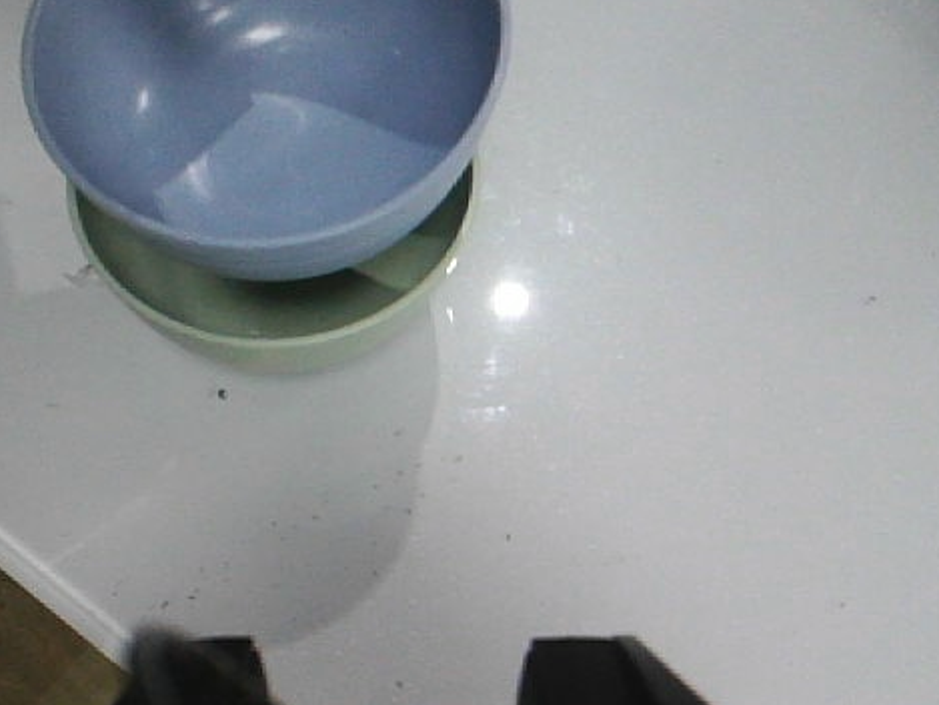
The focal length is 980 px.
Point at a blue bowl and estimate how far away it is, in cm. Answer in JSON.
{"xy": [271, 131], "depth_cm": 36.9}
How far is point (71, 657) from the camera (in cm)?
105.7
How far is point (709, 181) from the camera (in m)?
0.396
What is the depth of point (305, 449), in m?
0.347
